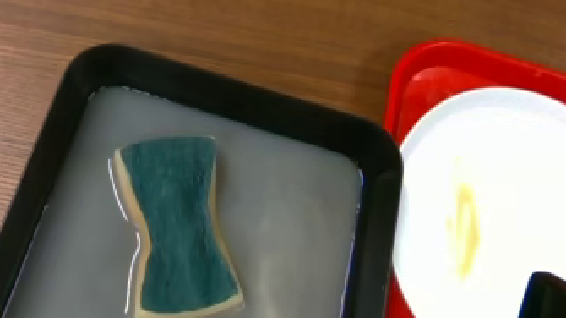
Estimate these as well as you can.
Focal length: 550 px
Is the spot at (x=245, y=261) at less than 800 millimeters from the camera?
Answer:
yes
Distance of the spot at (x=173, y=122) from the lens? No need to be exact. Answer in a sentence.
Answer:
The camera is 319 millimeters from the spot at (x=173, y=122).
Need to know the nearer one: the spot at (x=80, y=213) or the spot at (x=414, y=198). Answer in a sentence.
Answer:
The nearer one is the spot at (x=80, y=213).
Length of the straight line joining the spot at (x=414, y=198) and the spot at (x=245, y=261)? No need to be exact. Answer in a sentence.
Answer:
The distance is about 110 millimeters.
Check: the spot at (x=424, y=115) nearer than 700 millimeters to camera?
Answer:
yes
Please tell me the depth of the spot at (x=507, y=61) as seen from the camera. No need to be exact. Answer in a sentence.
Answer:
I'd estimate 374 millimeters.
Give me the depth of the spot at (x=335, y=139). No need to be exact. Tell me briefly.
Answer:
About 326 millimeters from the camera.
